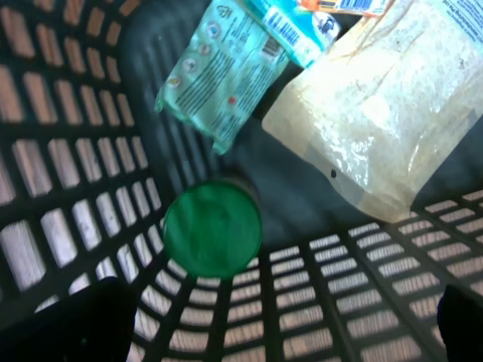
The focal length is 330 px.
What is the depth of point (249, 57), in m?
0.263
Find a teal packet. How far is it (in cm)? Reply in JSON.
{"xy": [233, 60], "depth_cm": 26.3}
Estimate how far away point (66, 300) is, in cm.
7.6
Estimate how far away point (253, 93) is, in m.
0.265
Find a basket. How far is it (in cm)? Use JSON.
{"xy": [78, 162], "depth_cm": 18.6}
